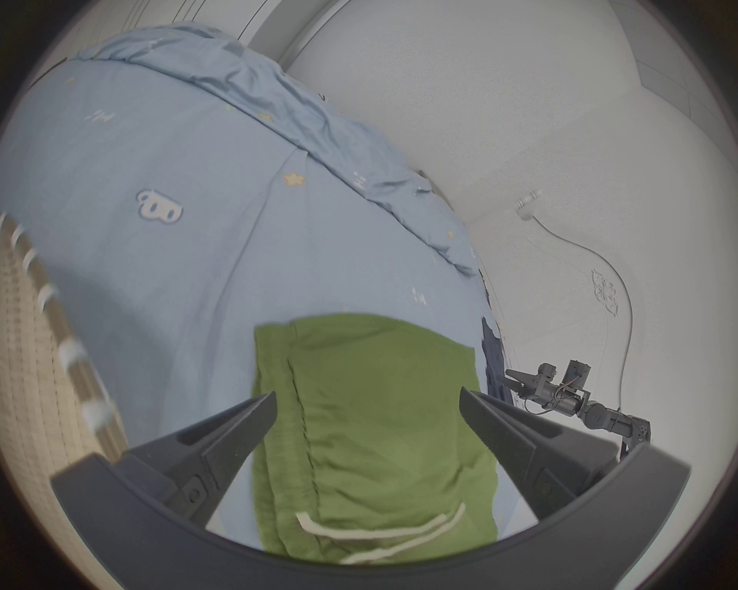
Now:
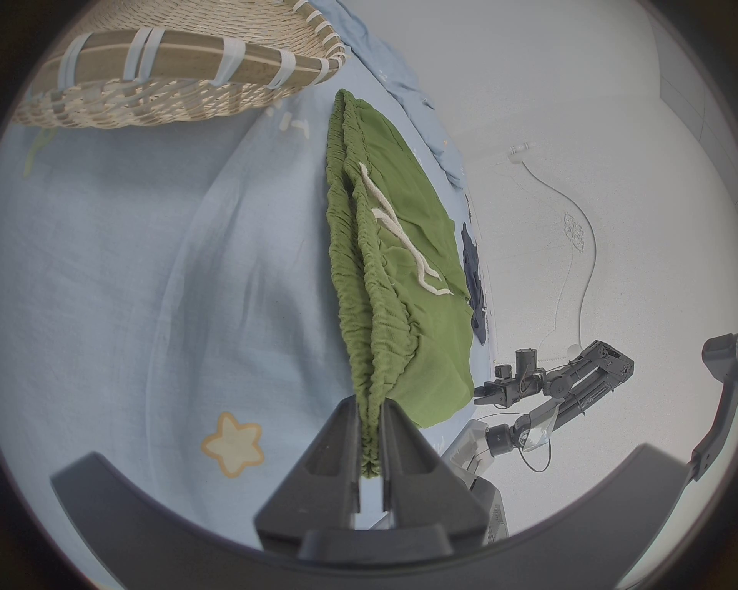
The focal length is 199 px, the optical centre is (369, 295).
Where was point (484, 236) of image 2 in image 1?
[507, 315]
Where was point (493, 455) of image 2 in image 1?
out of view
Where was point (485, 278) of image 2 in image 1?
[513, 366]
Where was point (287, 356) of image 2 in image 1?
out of view
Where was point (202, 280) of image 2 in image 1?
out of view
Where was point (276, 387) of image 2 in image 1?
out of view
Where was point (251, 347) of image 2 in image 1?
out of view
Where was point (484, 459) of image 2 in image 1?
out of view
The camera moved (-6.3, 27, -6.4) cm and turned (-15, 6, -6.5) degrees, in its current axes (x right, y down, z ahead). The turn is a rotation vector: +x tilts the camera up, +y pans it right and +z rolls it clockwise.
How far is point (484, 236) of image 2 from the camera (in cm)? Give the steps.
In image 1: (507, 315)
Lens distortion: too large to triangulate
Estimated depth ~ 101.9 cm
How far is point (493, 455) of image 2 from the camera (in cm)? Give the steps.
In image 1: out of view, so can't triangulate
Estimated depth ~ 39.0 cm
